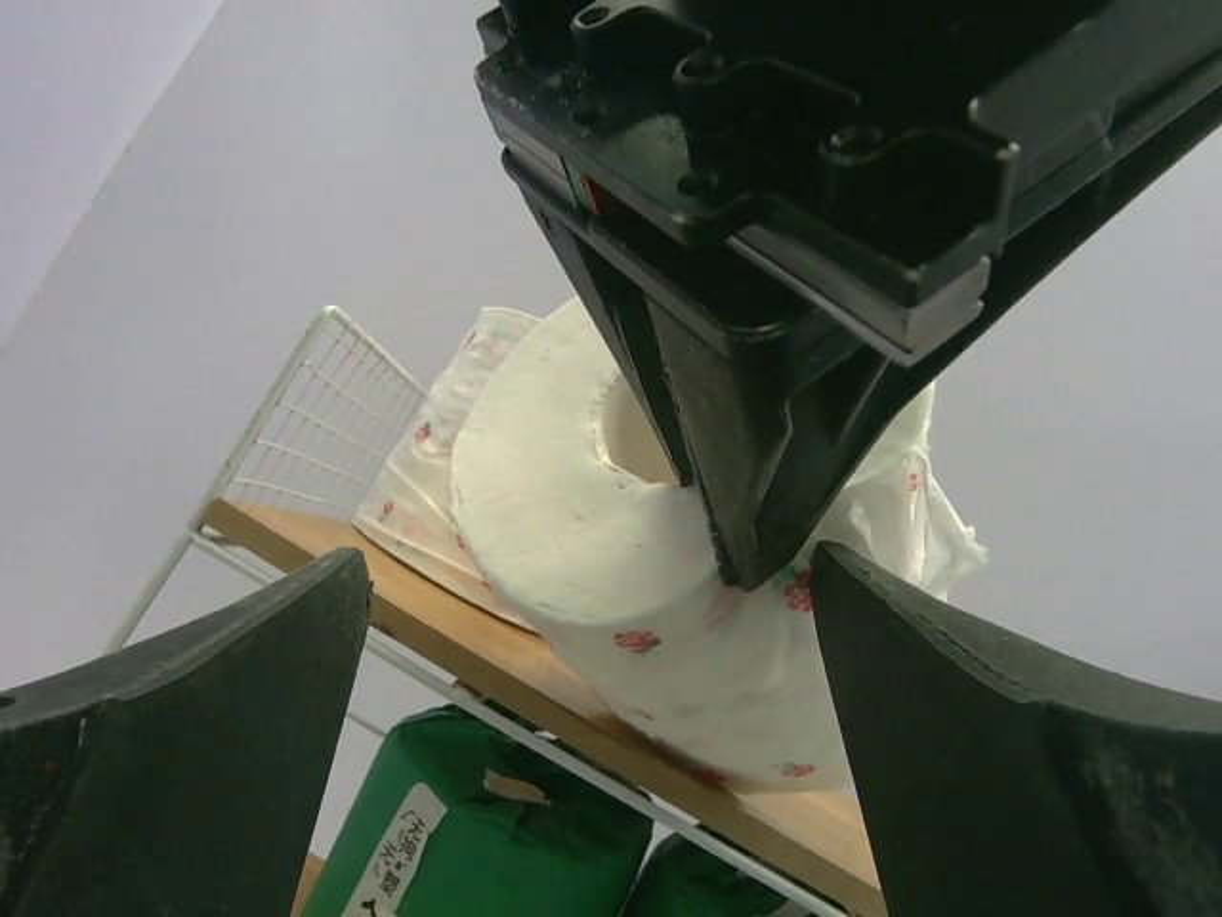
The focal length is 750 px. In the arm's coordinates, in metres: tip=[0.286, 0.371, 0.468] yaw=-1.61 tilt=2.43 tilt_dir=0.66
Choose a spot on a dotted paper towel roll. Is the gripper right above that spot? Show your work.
Dotted paper towel roll: at (579, 526)
Going straight down, the gripper lands at: (583, 564)
Offset right in the image ~ -0.005 m
Offset up in the image ~ 0.009 m
Image right, in the arm's axes = (cos(yaw), sin(yaw)) = (cos(-1.61), sin(-1.61)) = (-0.039, -0.999)
Image up, in the arm's axes = (-sin(yaw), cos(yaw)) = (0.999, -0.039)
Move = offset right * image right + offset up * image up = -0.005 * (-0.039, -0.999) + 0.009 * (0.999, -0.039) = (0.009, 0.005) m
Target = tip + move = (0.286, 0.371) + (0.009, 0.005) = (0.295, 0.376) m
Length of the move = sqrt(0.009**2 + 0.005**2) = 0.010 m
Lined up (within 0.02 m)? 0.010 < 0.02, so yes
